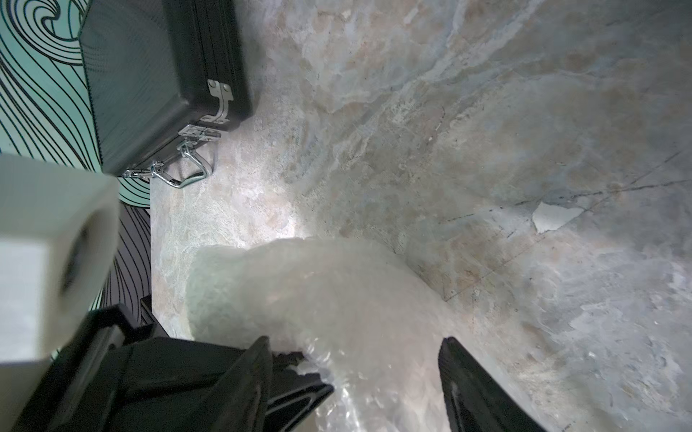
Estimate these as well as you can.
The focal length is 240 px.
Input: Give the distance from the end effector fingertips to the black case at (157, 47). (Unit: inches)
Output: That's about 12.0 inches.
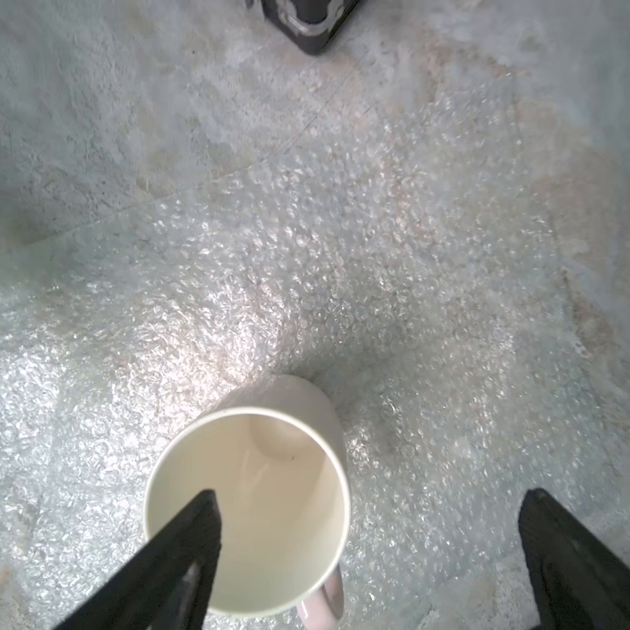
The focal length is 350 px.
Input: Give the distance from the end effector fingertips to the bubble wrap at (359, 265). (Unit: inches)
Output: That's about 6.6 inches.
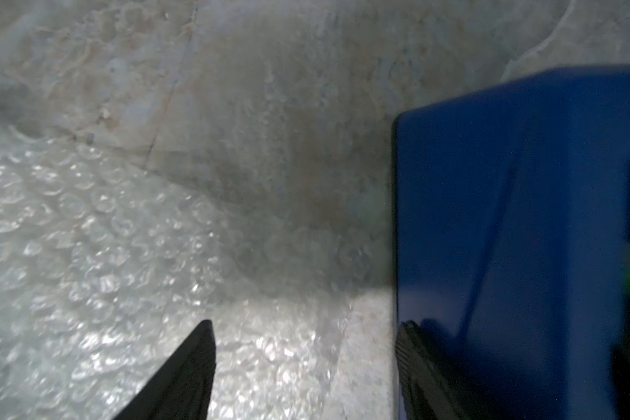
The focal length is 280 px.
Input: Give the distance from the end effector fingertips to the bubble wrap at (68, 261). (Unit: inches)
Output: That's about 3.7 inches.
